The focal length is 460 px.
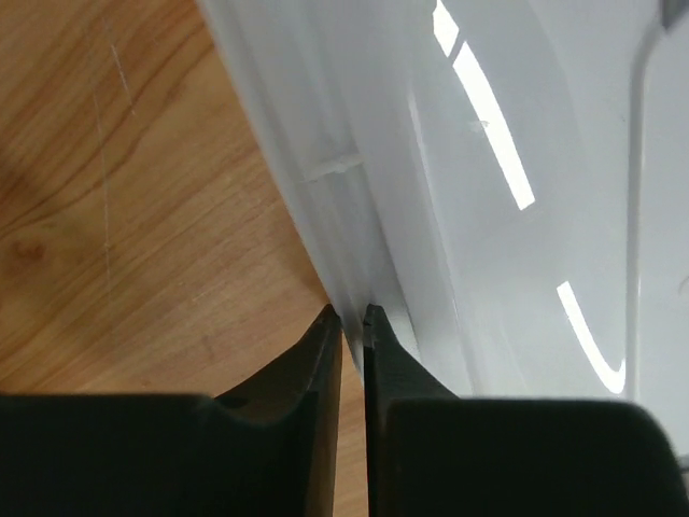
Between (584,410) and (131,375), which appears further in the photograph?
(131,375)

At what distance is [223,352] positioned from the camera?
165 mm

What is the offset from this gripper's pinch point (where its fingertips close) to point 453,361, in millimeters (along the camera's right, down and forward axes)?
(35, 17, 12)

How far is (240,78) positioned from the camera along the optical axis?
4.58 inches

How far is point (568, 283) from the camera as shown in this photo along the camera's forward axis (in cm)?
14.3

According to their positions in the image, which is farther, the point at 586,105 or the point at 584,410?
the point at 586,105

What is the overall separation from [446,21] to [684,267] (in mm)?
106

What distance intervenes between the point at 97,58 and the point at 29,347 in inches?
4.18

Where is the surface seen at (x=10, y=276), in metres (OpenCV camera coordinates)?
(-0.104, 0.006, 0.151)

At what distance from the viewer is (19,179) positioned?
133 millimetres

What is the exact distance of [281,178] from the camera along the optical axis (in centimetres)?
13.0

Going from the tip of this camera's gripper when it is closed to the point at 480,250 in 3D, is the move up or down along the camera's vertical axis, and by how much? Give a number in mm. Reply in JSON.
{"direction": "up", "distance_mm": 21}

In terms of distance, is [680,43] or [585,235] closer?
[680,43]

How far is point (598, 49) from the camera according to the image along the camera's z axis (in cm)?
10.9

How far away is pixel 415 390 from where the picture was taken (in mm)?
80

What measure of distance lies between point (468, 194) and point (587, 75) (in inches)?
1.64

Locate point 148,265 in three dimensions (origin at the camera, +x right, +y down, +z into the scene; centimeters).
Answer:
(-6.0, 0.2, 14.6)

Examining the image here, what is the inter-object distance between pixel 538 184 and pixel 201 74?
94 mm

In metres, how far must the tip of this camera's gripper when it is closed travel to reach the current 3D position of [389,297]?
0.01

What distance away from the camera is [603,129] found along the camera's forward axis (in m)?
0.12

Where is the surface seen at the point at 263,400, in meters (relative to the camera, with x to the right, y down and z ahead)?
(-0.013, 0.023, 0.075)

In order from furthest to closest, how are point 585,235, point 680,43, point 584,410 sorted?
point 585,235
point 680,43
point 584,410

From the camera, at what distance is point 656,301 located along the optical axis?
5.68 inches

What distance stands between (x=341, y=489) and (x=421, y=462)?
0.07 meters

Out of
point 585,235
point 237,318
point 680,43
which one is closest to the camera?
point 680,43

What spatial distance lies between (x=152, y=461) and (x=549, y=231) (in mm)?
128

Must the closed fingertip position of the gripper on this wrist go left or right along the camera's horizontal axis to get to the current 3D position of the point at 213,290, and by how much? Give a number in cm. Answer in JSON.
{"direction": "left", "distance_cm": 4.5}
